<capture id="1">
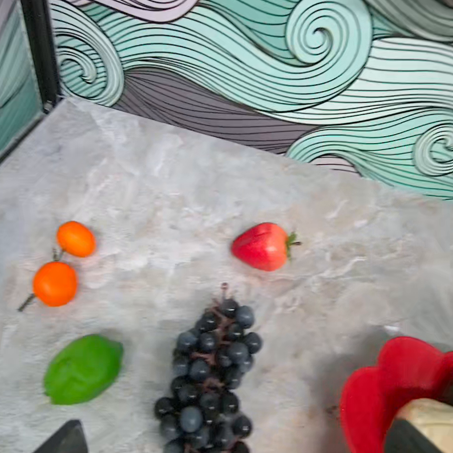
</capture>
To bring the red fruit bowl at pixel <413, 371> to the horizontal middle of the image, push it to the left.
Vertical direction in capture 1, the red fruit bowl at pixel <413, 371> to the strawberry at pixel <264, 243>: up.
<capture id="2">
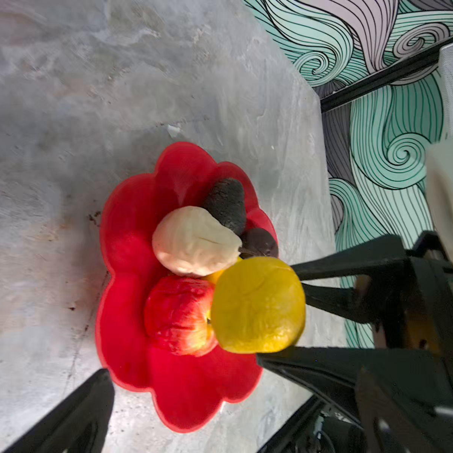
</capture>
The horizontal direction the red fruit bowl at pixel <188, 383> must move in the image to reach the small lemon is right.
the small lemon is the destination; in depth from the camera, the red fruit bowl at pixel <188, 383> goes closer
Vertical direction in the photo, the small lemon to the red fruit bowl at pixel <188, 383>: down.
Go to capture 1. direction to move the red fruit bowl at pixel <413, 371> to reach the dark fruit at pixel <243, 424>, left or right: left
